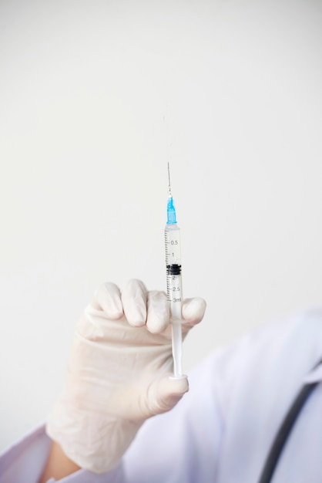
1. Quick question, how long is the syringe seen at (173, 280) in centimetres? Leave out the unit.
13.9
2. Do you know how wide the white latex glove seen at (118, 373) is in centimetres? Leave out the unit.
8.3
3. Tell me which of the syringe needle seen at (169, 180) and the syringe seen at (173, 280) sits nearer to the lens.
syringe
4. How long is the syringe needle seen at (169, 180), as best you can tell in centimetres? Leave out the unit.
2.8
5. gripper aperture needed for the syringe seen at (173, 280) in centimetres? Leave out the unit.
0.9
